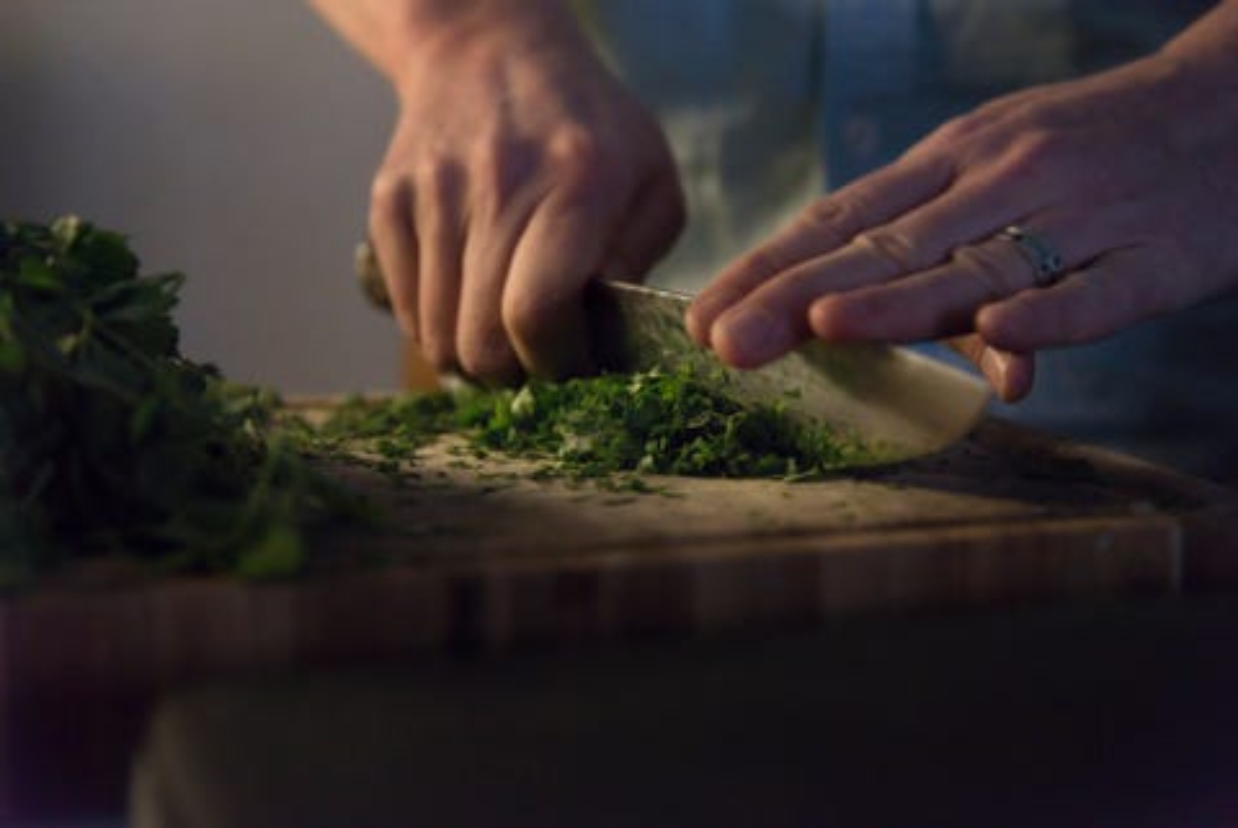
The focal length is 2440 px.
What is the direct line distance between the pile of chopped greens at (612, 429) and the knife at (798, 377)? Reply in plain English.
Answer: Best guess: 2.7 inches.
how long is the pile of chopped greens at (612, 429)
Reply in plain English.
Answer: Approximately 7.2 inches.
